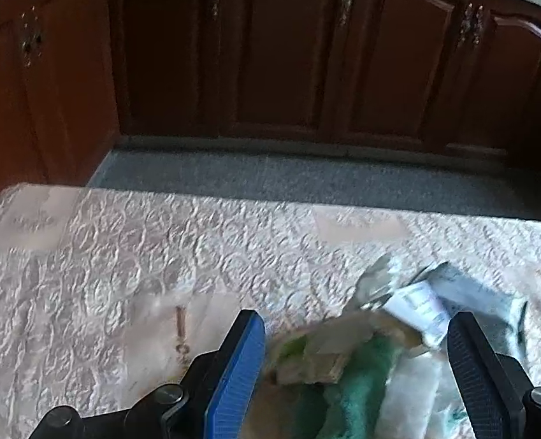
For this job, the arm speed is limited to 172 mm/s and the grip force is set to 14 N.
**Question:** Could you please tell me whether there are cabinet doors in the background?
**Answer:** Yes, there are.

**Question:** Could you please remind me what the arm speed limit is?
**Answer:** 172 mm/s

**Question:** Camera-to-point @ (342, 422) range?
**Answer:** Around 8.3 in.

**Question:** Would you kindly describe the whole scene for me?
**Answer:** A gripper with dark and blue fingers is over a pale, textured, speckled surface. Between its fingers is a jumbled pile of crumpled-looking items in green, white, tan and grey-blue. Dark reddish-brown wooden cabinet doors with metal handles line the background.

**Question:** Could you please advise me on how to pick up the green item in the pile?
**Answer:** Grip it gently and lift slowly, so the items around it aren't dragged along.

